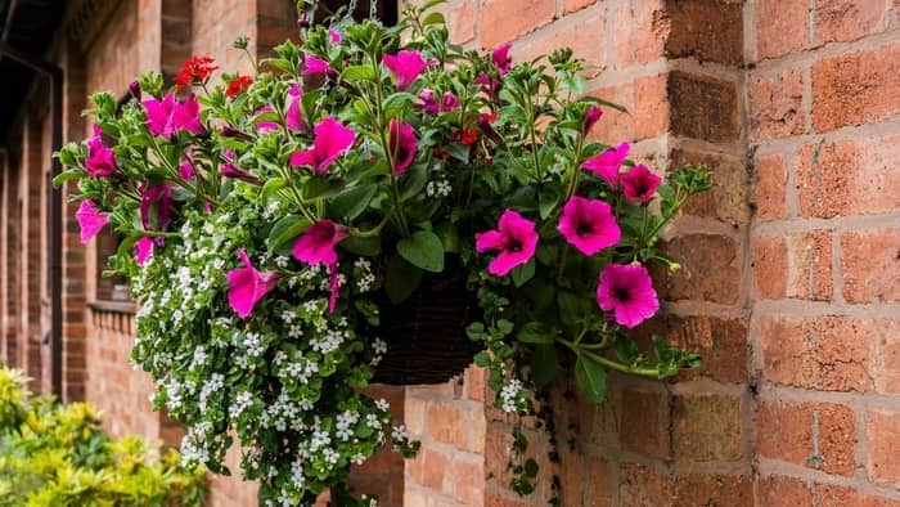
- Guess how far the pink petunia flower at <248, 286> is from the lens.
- 1.51 m.
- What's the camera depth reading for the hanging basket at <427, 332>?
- 1.59 m.
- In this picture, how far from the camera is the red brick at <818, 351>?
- 1.55 m.
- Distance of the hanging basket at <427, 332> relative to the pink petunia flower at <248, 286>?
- 0.19 m.
